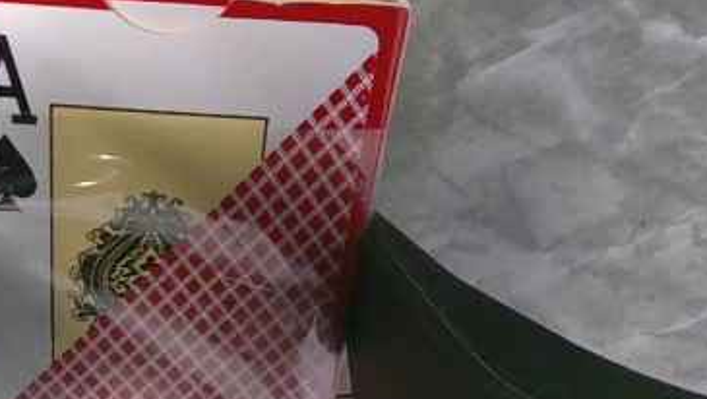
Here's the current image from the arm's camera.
Estimate how far from the lens the spot at pixel [357, 49] is. Give it in m. Roughly is fine.
Approximately 0.11 m.
Please verify whether the lens is less than 0.094 m from the spot at pixel [245, 217]. (Y/N)
N.
i need the depth for the spot at pixel [6, 343]
Give it in m. Roughly is fine.
Approximately 0.13 m.
Tell me how far into the scene the spot at pixel [173, 225] sits, measured from the camera. Give it in m. Roughly is fine.
Approximately 0.12 m.
Depth of the spot at pixel [47, 287] from the viewer? Give it in m. Roughly is fine.
Approximately 0.12 m.
Give me the range from the camera to the spot at pixel [605, 64]. Give it in m. Roughly is fine.
Approximately 0.15 m.
